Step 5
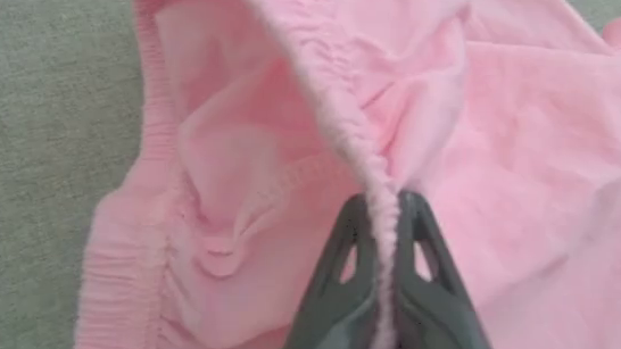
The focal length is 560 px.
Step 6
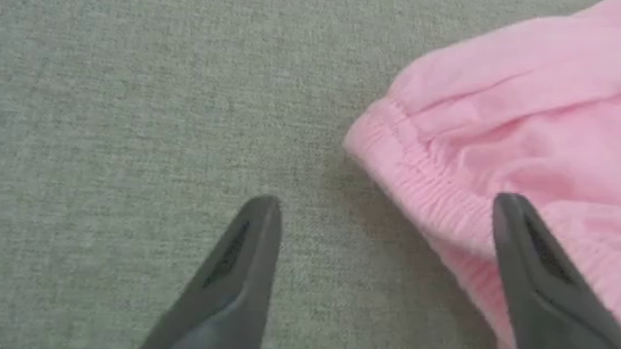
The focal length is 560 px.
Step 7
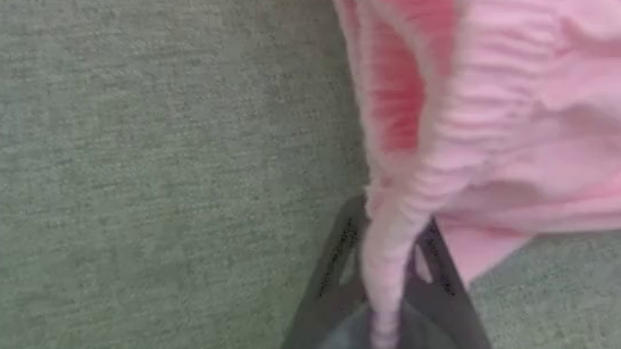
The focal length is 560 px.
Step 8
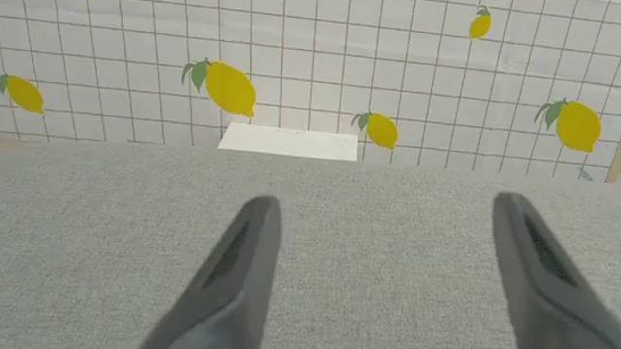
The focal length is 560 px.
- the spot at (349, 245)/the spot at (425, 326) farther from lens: The spot at (349, 245).
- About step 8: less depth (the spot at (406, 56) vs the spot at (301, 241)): The spot at (301, 241).
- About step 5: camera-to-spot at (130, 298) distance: 0.153 m.
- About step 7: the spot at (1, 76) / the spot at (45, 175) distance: 0.022 m.
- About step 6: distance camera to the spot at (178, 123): 0.163 m.
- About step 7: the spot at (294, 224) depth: 0.122 m.
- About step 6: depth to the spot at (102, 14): 0.180 m.
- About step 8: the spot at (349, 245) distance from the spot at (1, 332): 0.180 m.
